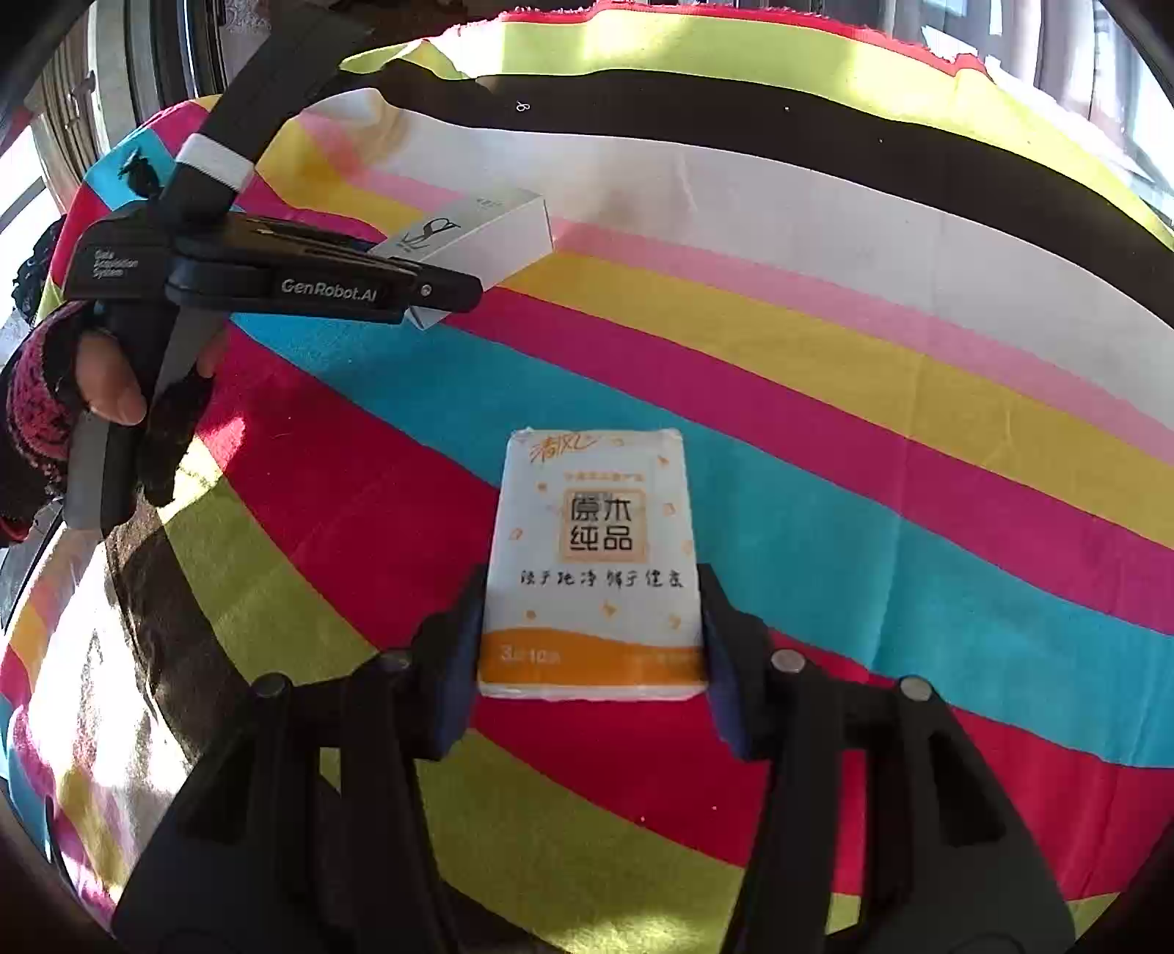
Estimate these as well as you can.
The true width of the tissue pack is 5.0 cm.
The tissue pack has a depth from the camera of 10.5 cm.
